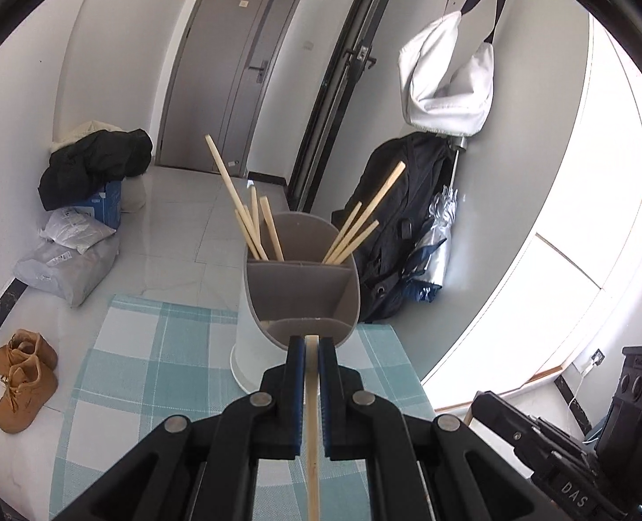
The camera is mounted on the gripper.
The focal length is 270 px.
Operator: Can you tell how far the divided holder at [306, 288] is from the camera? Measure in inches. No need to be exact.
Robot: 10 inches
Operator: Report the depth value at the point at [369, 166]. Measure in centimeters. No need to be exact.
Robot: 62 centimeters
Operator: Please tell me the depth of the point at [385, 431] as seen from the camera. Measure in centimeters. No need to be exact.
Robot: 6 centimeters
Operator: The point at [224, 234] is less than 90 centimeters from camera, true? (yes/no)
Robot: no
